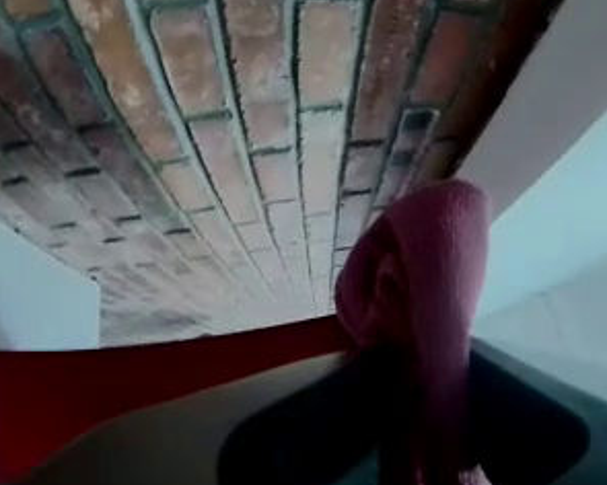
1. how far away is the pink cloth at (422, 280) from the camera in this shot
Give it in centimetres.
9.0 cm.
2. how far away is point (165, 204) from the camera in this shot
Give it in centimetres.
44.2 cm.
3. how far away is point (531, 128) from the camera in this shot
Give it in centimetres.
19.8 cm.
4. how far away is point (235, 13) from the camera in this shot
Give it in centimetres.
20.3 cm.
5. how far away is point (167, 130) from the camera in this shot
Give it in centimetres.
31.3 cm.
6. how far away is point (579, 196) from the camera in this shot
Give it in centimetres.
25.2 cm.
